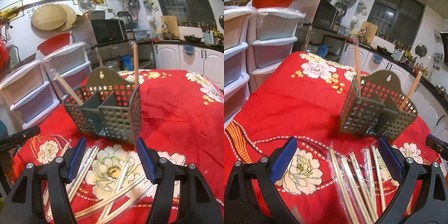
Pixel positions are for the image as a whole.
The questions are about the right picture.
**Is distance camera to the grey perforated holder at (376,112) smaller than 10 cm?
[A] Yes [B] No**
[B]

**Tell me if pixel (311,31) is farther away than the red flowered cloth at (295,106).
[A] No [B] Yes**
[B]

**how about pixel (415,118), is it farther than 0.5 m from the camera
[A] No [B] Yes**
[A]

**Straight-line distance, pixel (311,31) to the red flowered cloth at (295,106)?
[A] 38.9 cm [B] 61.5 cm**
[B]

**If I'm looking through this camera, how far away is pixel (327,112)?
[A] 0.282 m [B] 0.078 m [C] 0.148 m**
[A]

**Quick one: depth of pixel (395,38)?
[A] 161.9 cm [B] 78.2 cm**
[A]

